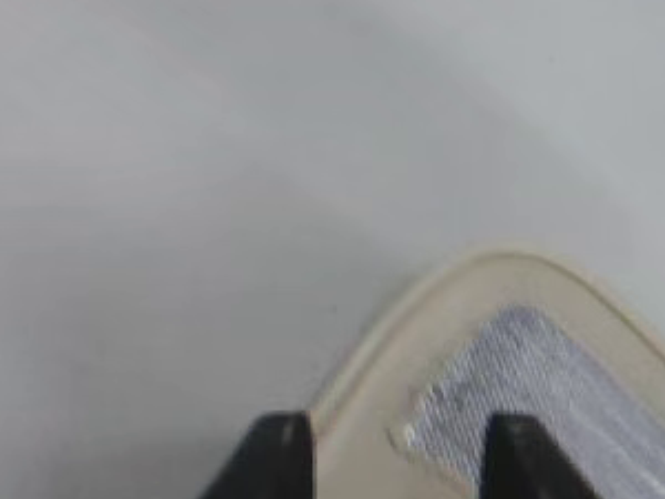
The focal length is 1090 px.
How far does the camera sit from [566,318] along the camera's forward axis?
40.7cm

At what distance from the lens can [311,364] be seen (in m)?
0.400

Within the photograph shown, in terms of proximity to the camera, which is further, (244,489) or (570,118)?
(570,118)

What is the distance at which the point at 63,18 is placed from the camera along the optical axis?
1.428ft

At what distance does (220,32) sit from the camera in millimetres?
443

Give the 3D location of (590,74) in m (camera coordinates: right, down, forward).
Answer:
(0.111, -0.075, 0.461)

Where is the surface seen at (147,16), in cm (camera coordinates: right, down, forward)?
(-7.5, -9.4, 44.1)

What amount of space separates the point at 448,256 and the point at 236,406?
0.099 metres

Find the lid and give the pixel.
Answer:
(617, 431)

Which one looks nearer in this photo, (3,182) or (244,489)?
(244,489)

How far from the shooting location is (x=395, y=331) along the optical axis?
39.1 centimetres

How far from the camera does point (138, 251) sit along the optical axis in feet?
1.336

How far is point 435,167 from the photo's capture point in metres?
0.435

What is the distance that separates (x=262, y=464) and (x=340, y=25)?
366mm

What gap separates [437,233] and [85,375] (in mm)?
142

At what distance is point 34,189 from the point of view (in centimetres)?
41.0

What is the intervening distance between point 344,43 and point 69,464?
7.75 inches

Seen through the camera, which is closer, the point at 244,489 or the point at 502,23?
the point at 244,489
